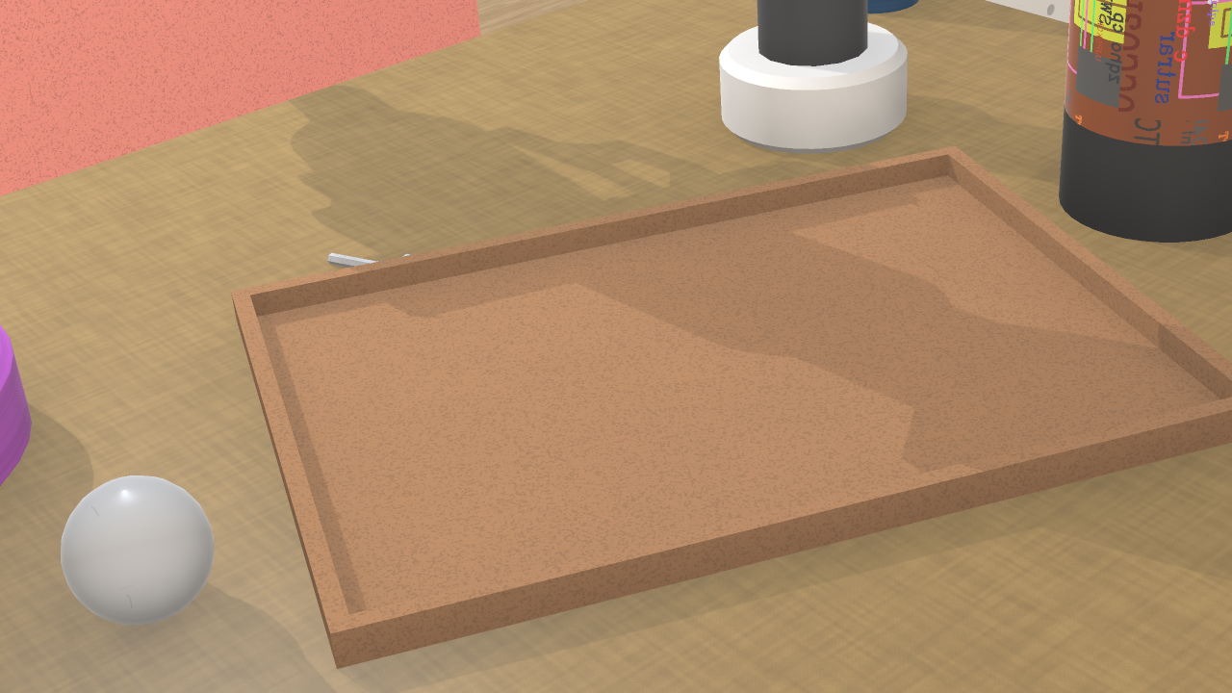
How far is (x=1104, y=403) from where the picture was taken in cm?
58.2

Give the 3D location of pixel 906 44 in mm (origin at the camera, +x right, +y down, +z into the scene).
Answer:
(143, -148, 881)

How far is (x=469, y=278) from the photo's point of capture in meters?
0.689

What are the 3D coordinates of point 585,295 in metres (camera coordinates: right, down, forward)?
(-0.011, -0.019, 0.671)

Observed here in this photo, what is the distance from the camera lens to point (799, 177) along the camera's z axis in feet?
2.382

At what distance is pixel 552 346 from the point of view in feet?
2.096

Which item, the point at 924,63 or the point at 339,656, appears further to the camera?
the point at 924,63

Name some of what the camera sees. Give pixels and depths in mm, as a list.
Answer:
- ball (137, 550): 495 mm

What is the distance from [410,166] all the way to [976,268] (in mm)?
262

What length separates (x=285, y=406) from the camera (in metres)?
0.615

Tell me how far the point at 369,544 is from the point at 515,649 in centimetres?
6.8

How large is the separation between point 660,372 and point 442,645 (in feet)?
0.497

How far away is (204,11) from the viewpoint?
3.907 ft

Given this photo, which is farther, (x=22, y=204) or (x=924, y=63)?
(x=924, y=63)

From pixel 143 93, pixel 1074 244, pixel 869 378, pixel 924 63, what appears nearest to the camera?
pixel 869 378

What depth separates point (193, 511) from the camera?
0.510 meters

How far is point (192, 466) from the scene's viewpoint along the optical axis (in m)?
0.592

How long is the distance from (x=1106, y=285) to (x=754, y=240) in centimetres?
13.8
